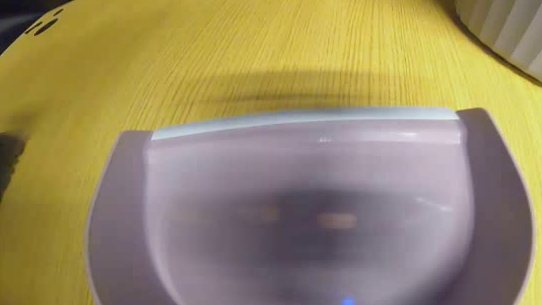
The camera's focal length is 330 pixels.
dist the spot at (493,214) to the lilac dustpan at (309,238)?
Approximately 8.9 centimetres.

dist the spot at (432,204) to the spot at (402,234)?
Approximately 2.4 centimetres.

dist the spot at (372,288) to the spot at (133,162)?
Approximately 14.6 centimetres.

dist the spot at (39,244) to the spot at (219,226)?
Approximately 13.6 centimetres.

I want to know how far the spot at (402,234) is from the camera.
Approximately 13.6 centimetres.

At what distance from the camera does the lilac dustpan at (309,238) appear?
Approximately 14.2 centimetres.

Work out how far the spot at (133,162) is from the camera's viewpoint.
Approximately 17.0 centimetres.

